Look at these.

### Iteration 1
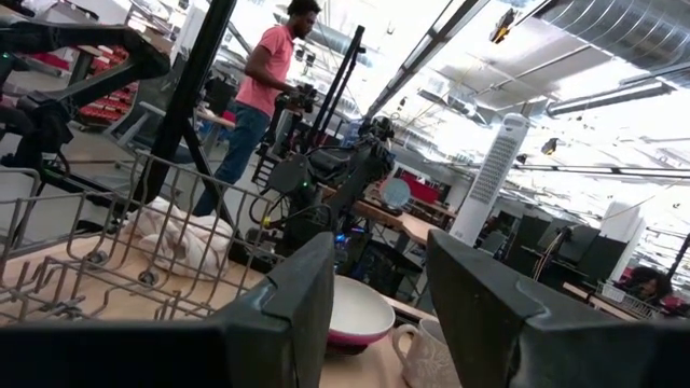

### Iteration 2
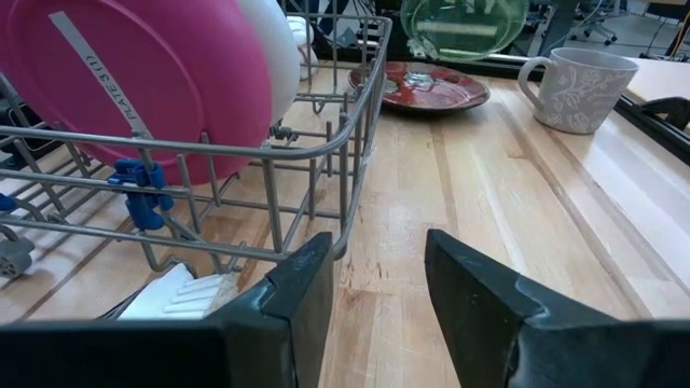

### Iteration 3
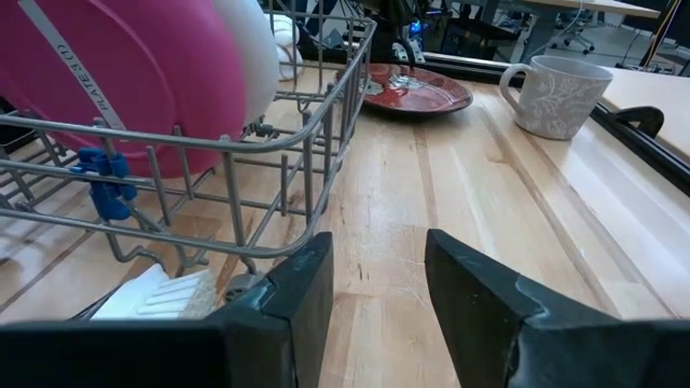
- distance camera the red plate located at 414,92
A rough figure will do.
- 562 mm.
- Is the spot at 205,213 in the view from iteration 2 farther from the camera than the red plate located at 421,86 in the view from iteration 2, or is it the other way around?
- The red plate located at 421,86 in the view from iteration 2.
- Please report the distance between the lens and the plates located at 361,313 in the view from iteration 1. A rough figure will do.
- 643 mm.
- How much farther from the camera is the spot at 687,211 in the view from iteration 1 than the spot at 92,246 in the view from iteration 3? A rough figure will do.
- 3974 mm.
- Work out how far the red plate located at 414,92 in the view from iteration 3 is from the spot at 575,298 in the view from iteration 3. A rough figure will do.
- 392 mm.
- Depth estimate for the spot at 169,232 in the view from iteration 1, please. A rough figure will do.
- 564 mm.
